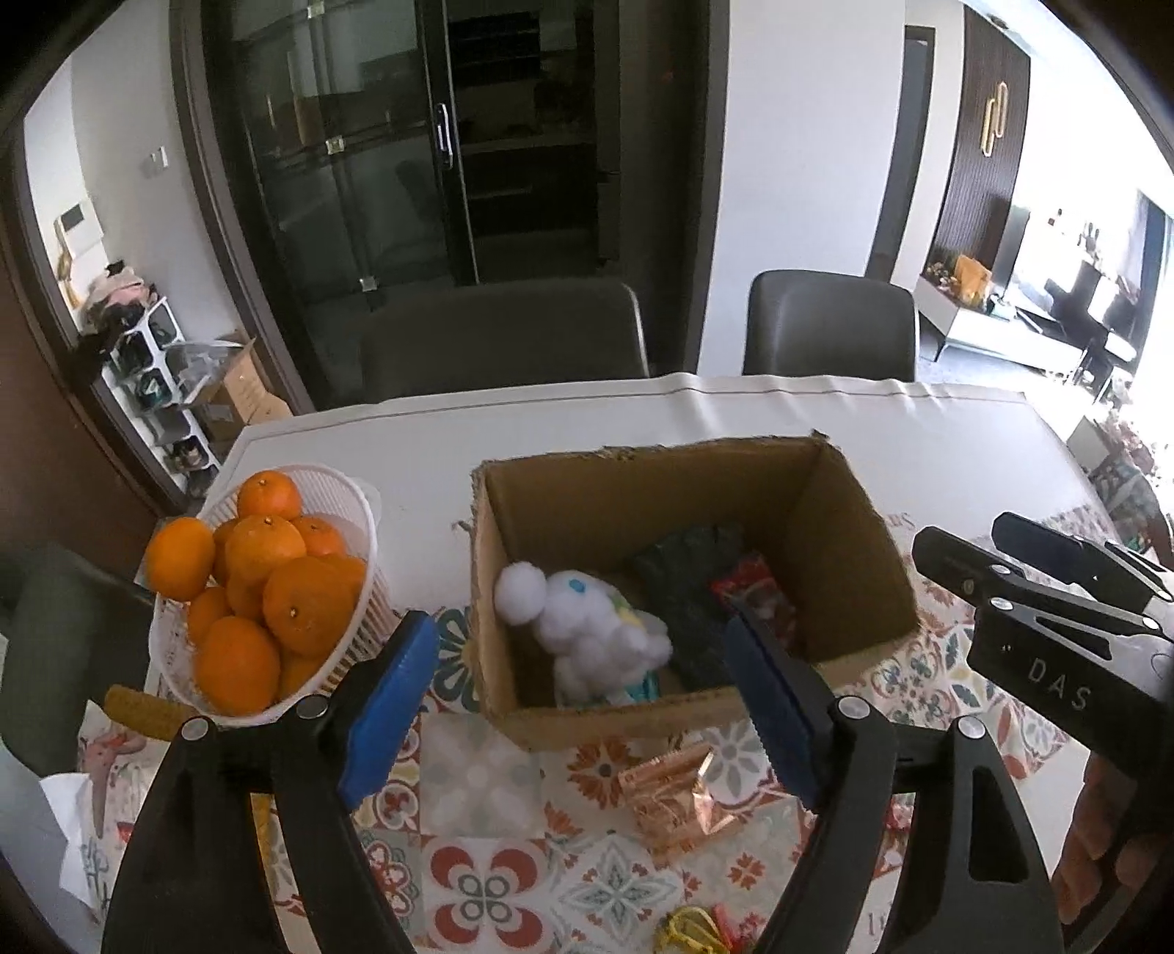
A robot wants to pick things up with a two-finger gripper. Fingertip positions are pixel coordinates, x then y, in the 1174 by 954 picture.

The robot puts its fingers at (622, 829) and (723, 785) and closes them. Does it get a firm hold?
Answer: Yes

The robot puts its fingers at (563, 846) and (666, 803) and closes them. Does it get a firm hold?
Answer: No

